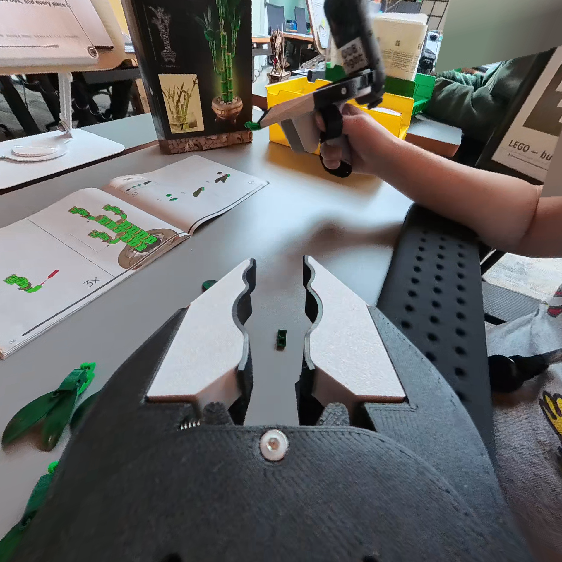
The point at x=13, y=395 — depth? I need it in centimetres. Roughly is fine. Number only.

17

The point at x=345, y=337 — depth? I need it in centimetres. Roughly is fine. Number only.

8

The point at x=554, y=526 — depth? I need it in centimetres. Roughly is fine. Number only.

15

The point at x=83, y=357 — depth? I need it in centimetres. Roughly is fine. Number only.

19

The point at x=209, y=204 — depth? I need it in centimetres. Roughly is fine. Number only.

35

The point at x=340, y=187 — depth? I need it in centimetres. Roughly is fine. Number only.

44

